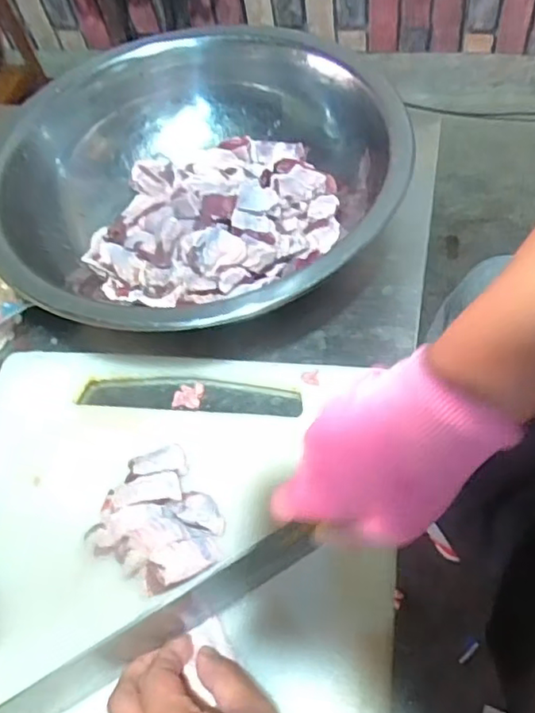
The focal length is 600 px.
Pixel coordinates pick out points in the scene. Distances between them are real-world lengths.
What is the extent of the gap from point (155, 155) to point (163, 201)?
57 millimetres

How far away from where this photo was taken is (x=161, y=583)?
365mm

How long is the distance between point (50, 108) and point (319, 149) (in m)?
0.239

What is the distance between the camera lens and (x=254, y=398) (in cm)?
46.0

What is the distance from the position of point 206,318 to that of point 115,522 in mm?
146

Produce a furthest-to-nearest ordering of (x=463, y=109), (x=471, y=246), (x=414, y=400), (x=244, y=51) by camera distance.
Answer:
(x=463, y=109)
(x=471, y=246)
(x=244, y=51)
(x=414, y=400)

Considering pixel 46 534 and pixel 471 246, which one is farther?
pixel 471 246

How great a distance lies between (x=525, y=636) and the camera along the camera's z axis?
31.2cm

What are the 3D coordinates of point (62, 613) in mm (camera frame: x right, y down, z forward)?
(-129, 164, 379)

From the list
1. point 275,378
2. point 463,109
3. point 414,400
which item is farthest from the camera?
point 463,109

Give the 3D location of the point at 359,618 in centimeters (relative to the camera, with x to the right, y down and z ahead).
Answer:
(5.8, 16.4, 35.6)

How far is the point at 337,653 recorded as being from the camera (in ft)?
1.137

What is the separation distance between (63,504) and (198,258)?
0.685ft

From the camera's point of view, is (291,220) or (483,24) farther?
(483,24)

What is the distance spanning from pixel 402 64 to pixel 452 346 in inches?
44.42

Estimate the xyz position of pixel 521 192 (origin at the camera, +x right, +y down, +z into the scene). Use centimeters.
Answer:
(46.9, -29.9, 109.0)

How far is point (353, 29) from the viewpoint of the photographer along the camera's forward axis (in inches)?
46.48

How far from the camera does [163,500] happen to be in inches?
15.78

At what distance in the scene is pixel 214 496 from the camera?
15.93 inches

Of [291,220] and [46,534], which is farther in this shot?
[291,220]

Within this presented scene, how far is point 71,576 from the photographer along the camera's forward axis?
391 millimetres

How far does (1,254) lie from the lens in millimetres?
449

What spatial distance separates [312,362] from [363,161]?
21.2 cm
